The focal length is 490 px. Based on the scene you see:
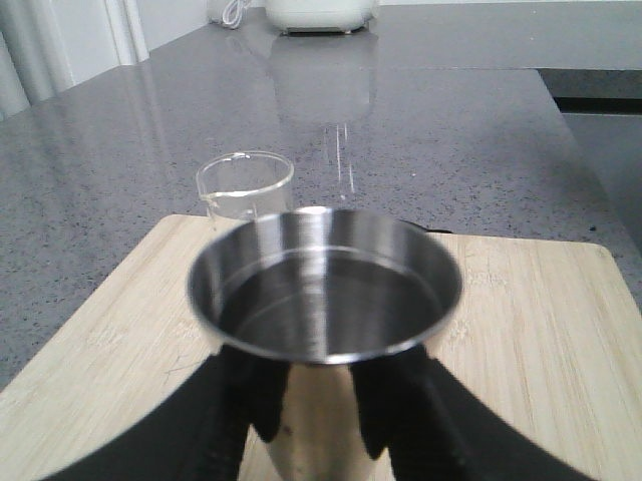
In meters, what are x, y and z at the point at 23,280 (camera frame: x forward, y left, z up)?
(0.315, 0.188, -0.038)

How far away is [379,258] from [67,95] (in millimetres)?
677

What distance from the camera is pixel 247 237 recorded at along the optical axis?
0.10 metres

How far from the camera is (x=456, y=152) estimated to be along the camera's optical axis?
45.3cm

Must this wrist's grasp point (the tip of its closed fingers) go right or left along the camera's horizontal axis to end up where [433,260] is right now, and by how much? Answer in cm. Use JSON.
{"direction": "right", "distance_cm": 2.3}

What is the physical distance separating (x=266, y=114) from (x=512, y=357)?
422 mm

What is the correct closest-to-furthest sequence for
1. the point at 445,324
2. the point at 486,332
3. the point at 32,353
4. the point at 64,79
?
the point at 445,324
the point at 486,332
the point at 32,353
the point at 64,79

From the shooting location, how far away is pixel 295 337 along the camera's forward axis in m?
0.11

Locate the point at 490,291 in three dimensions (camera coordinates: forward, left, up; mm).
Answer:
(257, -87, -37)

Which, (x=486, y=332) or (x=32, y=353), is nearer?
(x=486, y=332)

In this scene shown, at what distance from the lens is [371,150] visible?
1.530 feet

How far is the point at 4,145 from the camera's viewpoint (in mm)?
518

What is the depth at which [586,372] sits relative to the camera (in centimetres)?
21.0

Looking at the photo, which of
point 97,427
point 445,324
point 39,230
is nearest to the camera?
point 445,324

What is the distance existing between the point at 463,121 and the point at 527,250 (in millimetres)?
264

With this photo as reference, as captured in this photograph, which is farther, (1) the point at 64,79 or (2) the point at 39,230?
(1) the point at 64,79

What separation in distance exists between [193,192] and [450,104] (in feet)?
1.05

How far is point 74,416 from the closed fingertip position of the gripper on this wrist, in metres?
0.14

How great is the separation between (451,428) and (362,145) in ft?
1.36

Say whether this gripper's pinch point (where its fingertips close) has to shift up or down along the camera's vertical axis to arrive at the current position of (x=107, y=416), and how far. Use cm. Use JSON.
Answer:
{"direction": "down", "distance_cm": 4.7}

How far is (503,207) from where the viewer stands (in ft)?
1.19

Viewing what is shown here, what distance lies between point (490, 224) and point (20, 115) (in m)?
0.56

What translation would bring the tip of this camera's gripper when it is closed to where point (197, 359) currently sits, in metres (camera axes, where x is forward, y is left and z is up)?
(0.112, 0.057, -0.031)

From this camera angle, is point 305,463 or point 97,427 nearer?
point 305,463

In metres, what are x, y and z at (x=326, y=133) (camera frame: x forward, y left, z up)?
(0.509, -0.005, 0.089)

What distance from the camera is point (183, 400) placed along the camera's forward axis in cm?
8.0

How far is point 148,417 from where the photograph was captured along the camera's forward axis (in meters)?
0.07
